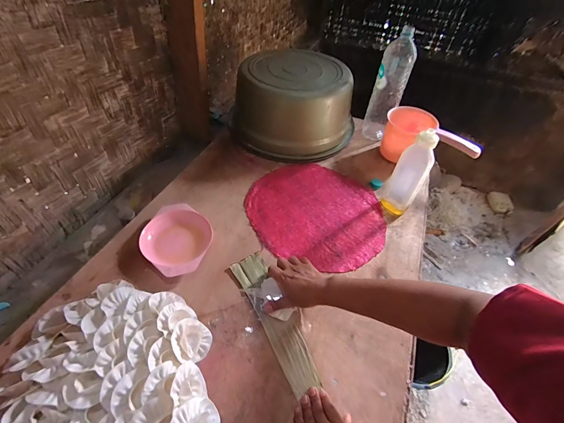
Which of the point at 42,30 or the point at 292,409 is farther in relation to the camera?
the point at 42,30

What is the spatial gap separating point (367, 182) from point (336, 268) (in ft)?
0.984

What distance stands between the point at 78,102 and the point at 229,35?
63.8 centimetres

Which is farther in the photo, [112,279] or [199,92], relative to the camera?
[199,92]

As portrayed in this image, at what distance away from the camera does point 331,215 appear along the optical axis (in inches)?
28.71

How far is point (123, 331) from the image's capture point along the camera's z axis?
1.556ft

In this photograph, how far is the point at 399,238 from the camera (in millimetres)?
684

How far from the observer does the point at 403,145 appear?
2.692 feet

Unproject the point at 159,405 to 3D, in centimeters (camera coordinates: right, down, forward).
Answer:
(-17.6, 27.9, 41.6)

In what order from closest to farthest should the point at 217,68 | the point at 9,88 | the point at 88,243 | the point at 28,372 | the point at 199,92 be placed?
the point at 28,372, the point at 9,88, the point at 88,243, the point at 199,92, the point at 217,68

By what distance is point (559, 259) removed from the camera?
73.85 inches

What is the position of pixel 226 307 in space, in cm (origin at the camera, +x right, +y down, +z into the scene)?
(-10.4, 18.2, 54.7)

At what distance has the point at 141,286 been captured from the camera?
0.569 meters

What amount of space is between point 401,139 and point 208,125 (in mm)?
630

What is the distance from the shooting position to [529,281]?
5.591 ft

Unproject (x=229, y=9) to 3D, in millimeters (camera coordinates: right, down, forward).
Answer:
(-183, -699, 1003)

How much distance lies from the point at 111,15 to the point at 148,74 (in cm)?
16.7

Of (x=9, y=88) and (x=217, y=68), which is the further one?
(x=217, y=68)

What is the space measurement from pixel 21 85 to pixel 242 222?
1.627 ft

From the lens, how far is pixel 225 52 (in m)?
1.103

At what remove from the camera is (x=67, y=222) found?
2.388 feet

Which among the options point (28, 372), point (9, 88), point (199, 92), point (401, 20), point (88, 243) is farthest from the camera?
point (401, 20)

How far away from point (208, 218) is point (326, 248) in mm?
290
